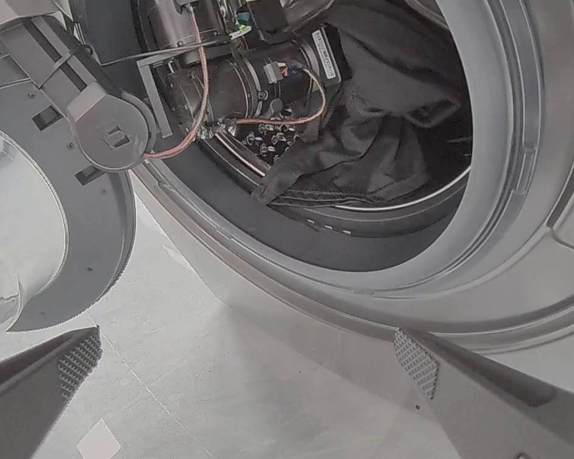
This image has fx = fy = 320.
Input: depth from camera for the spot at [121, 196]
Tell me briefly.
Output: The camera is 336 mm from the spot at [121, 196].
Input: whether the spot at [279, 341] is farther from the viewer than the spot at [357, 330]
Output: yes
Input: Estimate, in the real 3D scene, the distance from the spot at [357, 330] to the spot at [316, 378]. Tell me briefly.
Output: It comes to 270 mm.
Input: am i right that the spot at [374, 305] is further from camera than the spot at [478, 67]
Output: yes
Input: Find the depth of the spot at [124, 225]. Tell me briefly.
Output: Somewhere near 358 mm.
